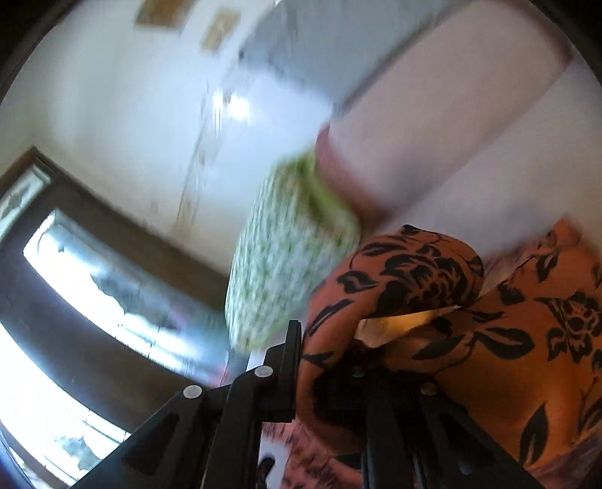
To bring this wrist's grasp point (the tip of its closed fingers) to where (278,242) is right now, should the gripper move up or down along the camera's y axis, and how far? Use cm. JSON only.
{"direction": "up", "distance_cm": 8.0}

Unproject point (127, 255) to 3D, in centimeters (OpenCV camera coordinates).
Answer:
(-94.7, -4.7, 99.5)

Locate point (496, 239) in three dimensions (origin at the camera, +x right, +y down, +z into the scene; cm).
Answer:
(23.4, -3.0, 21.1)

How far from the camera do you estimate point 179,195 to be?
3.267 feet

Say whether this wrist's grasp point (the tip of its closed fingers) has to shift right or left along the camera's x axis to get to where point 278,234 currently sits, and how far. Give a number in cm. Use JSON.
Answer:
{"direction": "left", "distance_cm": 5.0}

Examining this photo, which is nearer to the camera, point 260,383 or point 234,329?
point 260,383

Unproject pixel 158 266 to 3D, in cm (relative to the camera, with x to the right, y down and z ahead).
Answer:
(-77.6, 1.3, 108.0)

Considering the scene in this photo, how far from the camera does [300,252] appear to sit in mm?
451

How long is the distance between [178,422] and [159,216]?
53.27 inches

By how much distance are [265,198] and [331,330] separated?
17.37 inches

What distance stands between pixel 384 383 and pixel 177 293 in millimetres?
1225

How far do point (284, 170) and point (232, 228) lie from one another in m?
0.673

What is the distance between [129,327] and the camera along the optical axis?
34.29 inches

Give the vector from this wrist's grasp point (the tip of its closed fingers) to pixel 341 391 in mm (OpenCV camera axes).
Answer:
(13, 10, -53)

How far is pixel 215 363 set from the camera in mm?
1012

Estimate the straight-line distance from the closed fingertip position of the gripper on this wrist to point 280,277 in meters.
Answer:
0.359

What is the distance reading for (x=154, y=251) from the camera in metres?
1.097

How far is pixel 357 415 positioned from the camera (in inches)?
2.73

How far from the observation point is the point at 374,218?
1.659ft

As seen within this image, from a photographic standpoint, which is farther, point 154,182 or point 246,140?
point 154,182

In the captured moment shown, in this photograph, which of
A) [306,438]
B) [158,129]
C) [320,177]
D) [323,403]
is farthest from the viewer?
[158,129]

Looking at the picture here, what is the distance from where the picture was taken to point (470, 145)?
0.296 metres

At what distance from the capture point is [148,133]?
74.6cm

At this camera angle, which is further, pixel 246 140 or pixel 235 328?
pixel 246 140

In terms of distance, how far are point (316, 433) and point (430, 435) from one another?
0.155 feet

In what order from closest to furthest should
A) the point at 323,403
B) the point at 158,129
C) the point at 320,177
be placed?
the point at 323,403
the point at 320,177
the point at 158,129

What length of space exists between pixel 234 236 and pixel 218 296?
33.1 cm
